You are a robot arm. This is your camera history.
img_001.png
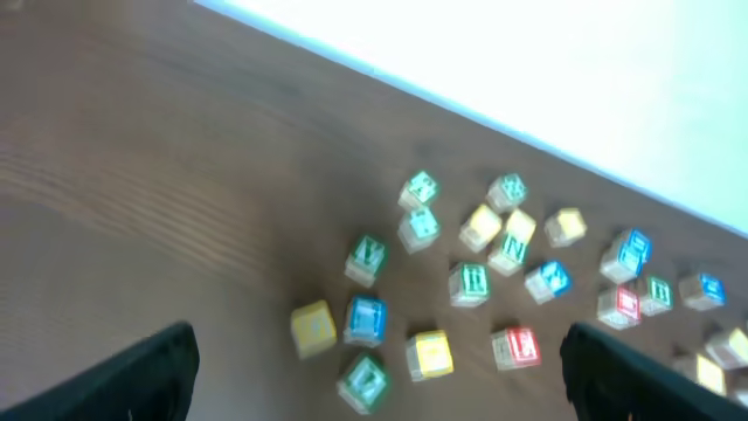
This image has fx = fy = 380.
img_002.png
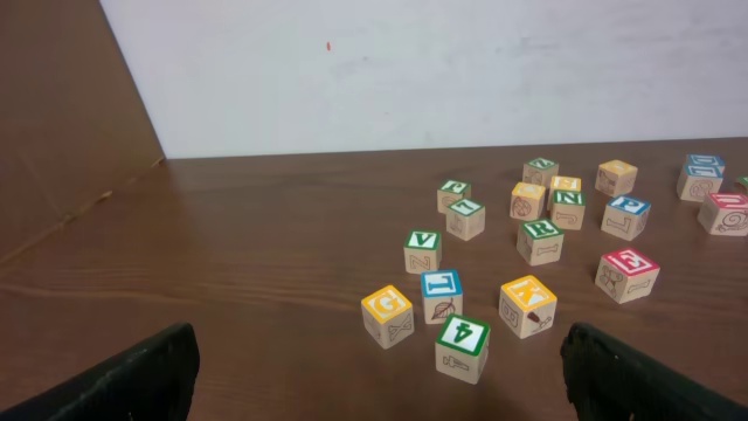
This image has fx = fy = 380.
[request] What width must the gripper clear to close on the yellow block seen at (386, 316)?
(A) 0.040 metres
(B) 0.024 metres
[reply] (A)
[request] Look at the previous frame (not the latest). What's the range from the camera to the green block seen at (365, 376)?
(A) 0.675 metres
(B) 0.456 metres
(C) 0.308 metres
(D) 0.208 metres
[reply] (C)
